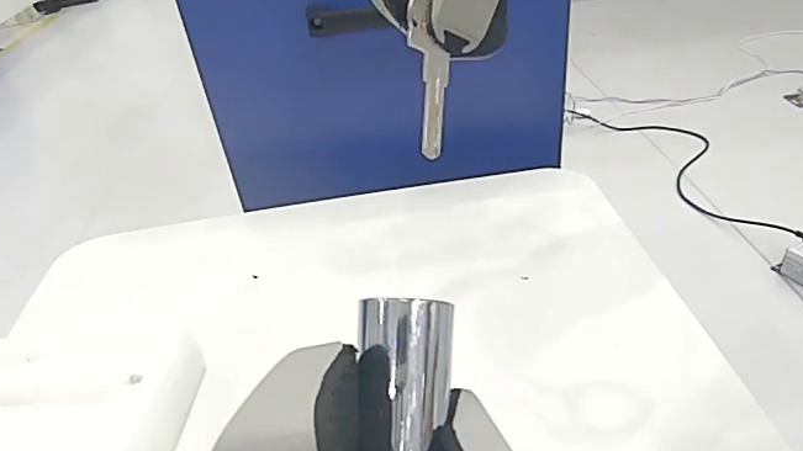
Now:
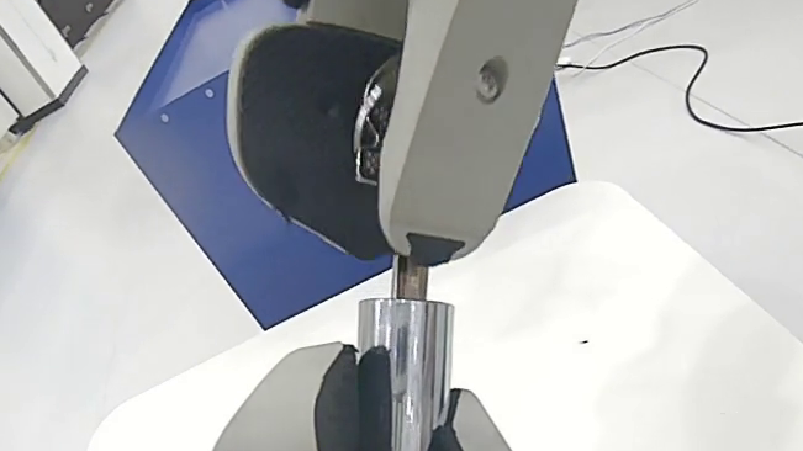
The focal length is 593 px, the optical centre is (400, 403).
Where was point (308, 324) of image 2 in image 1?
[293, 215]
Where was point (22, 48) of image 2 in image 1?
out of view
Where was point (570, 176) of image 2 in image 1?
[555, 164]
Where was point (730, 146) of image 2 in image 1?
[702, 226]
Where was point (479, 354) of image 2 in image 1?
[435, 266]
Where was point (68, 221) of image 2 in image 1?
[68, 108]
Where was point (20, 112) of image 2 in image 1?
out of view
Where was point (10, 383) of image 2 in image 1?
out of view
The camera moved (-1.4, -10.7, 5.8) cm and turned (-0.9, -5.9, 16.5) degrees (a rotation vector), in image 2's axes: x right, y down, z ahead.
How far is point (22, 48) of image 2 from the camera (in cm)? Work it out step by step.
In image 1: out of view, so can't triangulate
Depth ≈ 490.5 cm
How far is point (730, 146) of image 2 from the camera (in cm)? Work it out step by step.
In image 1: (702, 226)
Lens distortion: too large to triangulate
Depth ≈ 148.4 cm
